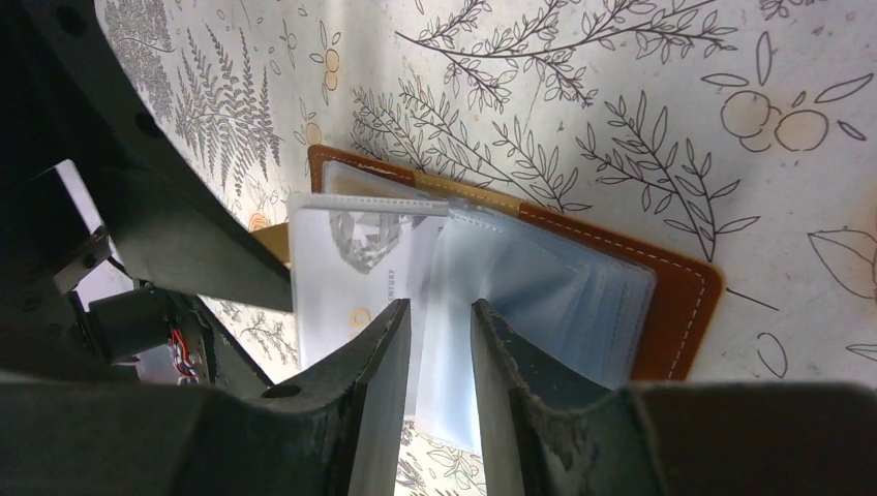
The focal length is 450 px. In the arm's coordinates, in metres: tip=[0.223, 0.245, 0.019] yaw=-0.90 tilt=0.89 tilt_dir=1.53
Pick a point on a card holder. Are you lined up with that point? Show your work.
Card holder: pixel (689, 281)
Where the gripper would land if lowered vertically: (458, 299)
Offset right in the image ≈ 0.068 m
Offset up in the image ≈ 0.024 m
Image right, in the arm's axes = (cos(yaw), sin(yaw)) = (cos(-0.90), sin(-0.90)) = (0.622, -0.783)
Image up, in the arm's axes = (-sin(yaw), cos(yaw)) = (0.783, 0.622)
Move = offset right × image right + offset up × image up = 0.068 × (0.622, -0.783) + 0.024 × (0.783, 0.622) = (0.061, -0.038) m
New position = tip + move = (0.223, 0.245) + (0.061, -0.038) = (0.284, 0.207) m
Distance to move = √(0.061² + (-0.038)²) = 0.072 m
Lined up (within 0.02 m)? 0.072 ≥ 0.02, so no
